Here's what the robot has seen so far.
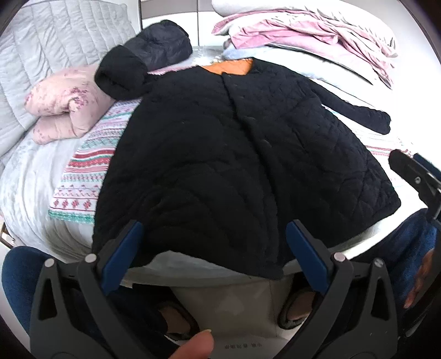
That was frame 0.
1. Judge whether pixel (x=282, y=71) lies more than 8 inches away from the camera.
yep
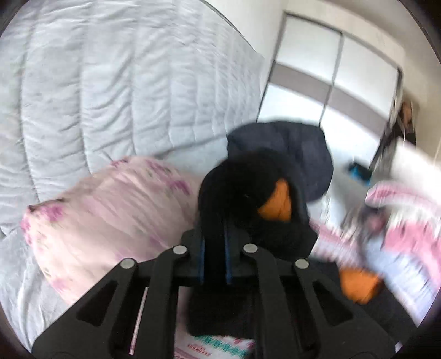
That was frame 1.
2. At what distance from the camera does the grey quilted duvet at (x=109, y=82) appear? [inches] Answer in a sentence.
I'd estimate 11.5 inches.
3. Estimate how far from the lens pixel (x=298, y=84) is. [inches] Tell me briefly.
61.0 inches from the camera.
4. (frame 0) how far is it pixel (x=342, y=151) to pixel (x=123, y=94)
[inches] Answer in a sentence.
I get 21.1 inches.
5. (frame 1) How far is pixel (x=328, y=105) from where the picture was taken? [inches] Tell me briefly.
About 57.3 inches.
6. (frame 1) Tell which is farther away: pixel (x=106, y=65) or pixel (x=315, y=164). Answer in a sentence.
Pixel (x=315, y=164) sits farther back.
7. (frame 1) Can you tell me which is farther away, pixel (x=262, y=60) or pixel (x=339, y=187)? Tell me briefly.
Looks like pixel (x=262, y=60).
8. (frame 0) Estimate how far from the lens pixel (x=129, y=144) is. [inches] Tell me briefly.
Roughly 9.6 inches from the viewpoint.
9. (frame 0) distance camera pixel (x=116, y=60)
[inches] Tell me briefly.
Somewhere near 12.2 inches.
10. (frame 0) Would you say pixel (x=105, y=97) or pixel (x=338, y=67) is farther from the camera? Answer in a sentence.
That would be pixel (x=338, y=67).
